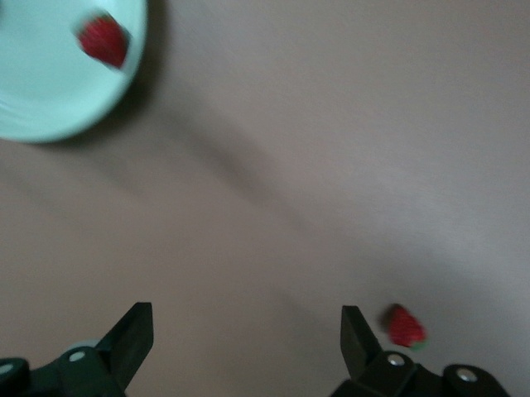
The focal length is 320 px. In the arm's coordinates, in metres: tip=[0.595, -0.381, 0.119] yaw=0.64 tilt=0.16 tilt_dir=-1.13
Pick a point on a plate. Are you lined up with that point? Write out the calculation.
Plate: pixel (40, 90)
Going straight down, the gripper lands at: (260, 238)
Offset right in the picture ≈ -0.170 m
Offset up in the picture ≈ 0.128 m
Picture right, in the arm's axes = (cos(yaw), sin(yaw)) = (cos(0.64), sin(0.64)) = (0.802, 0.597)
Picture up, in the arm's axes = (-sin(yaw), cos(yaw)) = (-0.597, 0.802)
Move = offset right × picture right + offset up × picture up = -0.170 × (0.802, 0.597) + 0.128 × (-0.597, 0.802) = (-0.213, 0.001) m
New position = tip + move = (0.595, -0.381) + (-0.213, 0.001) = (0.382, -0.380) m
Distance to move = √((-0.213)² + 0.001²) = 0.213 m
Lined up (within 0.02 m)? 0.213 ≥ 0.02, so no
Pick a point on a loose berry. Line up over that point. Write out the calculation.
Loose berry: pixel (404, 326)
Going straight down, the gripper lands at: (260, 238)
Offset right in the picture ≈ 0.127 m
Offset up in the picture ≈ -0.074 m
Picture right, in the arm's axes = (cos(yaw), sin(yaw)) = (cos(0.64), sin(0.64)) = (0.802, 0.597)
Picture up, in the arm's axes = (-sin(yaw), cos(yaw)) = (-0.597, 0.802)
Move = offset right × picture right + offset up × picture up = 0.127 × (0.802, 0.597) + (-0.074) × (-0.597, 0.802) = (0.146, 0.016) m
New position = tip + move = (0.595, -0.381) + (0.146, 0.016) = (0.741, -0.365) m
Distance to move = √(0.146² + 0.016²) = 0.147 m
Lined up before the move (within 0.02 m)? 0.147 ≥ 0.02, so no
